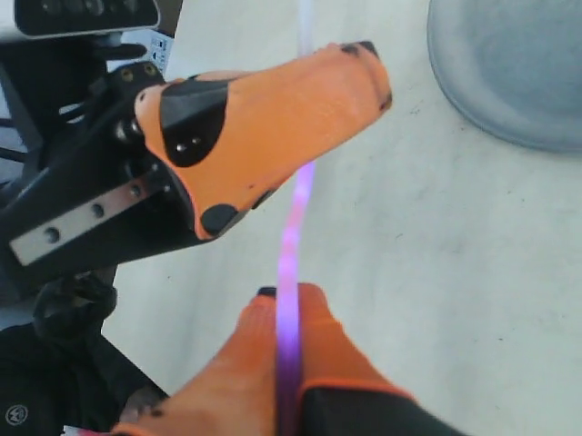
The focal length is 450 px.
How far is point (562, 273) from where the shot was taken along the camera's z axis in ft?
0.841

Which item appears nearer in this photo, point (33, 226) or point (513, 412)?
point (33, 226)

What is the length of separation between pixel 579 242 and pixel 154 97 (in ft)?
0.779

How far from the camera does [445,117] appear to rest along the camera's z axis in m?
0.339

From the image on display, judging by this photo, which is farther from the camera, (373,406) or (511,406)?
(511,406)

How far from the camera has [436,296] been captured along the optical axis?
12.34 inches

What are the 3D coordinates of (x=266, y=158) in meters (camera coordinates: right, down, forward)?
(-0.009, -0.015, 0.171)

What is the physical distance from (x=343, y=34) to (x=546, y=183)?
0.859ft

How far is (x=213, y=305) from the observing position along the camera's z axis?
0.537 meters

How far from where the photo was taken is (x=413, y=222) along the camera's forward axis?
0.341 meters

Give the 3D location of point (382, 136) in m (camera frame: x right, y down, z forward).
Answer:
(0.080, -0.053, 0.385)

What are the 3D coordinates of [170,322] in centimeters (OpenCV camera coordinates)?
(-16.2, 16.8, 61.3)

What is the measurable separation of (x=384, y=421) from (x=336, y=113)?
0.381ft

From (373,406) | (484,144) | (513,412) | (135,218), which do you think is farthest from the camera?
(484,144)

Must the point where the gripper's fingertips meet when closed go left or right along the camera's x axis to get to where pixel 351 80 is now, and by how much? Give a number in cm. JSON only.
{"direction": "right", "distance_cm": 2.2}

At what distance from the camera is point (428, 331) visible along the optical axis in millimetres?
312

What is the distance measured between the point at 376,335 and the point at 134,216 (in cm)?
22.1

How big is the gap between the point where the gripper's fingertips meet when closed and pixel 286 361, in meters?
0.032

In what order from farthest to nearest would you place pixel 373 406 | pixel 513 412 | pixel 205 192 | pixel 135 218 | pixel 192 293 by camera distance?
pixel 192 293, pixel 513 412, pixel 135 218, pixel 205 192, pixel 373 406

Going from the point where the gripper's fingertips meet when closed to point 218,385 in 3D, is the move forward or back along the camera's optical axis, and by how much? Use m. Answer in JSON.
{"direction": "back", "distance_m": 0.049}

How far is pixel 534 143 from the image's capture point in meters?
0.278

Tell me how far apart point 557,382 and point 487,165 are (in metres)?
0.137

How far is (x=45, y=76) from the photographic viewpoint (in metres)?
0.209

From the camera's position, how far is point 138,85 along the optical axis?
20.2cm

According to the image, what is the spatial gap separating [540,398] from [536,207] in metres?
0.109

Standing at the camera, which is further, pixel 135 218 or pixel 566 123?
pixel 566 123

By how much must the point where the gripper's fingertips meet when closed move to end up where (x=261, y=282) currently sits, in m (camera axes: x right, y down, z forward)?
(-0.029, 0.057, 0.354)
